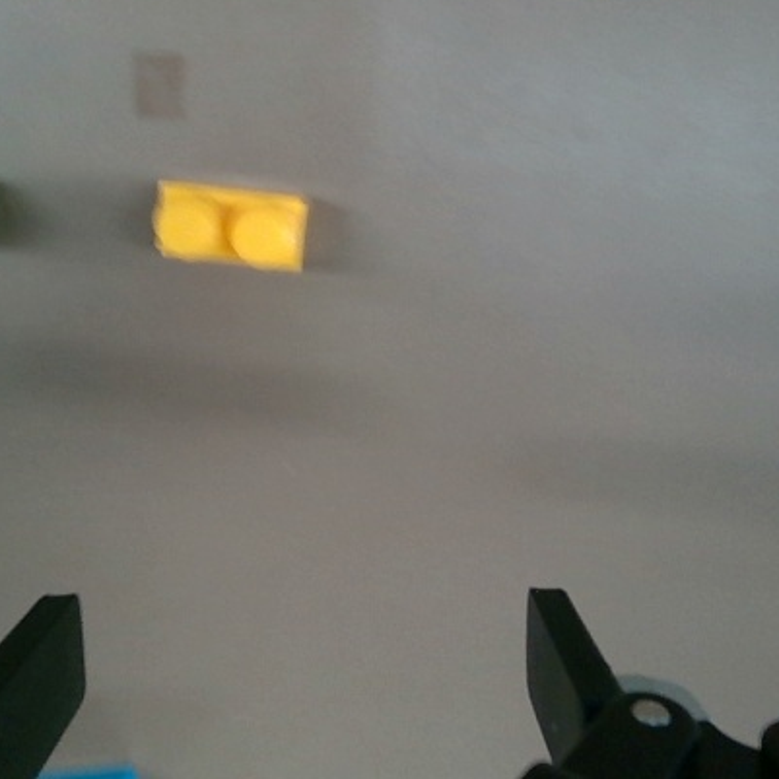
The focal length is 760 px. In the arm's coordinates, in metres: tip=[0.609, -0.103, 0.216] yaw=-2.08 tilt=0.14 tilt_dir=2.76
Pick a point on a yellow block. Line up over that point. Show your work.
Yellow block: at (232, 228)
Where the gripper would land: (326, 342)
Gap right in the image ≈ -0.038 m
Gap up in the image ≈ 0.064 m
Image right, in the arm's axes = (cos(yaw), sin(yaw)) = (cos(-2.08), sin(-2.08)) = (-0.487, -0.873)
Image up, in the arm's axes = (-sin(yaw), cos(yaw)) = (0.873, -0.487)
Move = gap right × image right + gap up × image up = -0.038 × (-0.487, -0.873) + 0.064 × (0.873, -0.487) = (0.074, 0.002) m
Goal = tip + move = (0.609, -0.103) + (0.074, 0.002) = (0.683, -0.101) m
Length of the move = √(0.074² + 0.002²) = 0.074 m
Lined up before moving (within 0.02 m)? 0.074 ≥ 0.02, so no
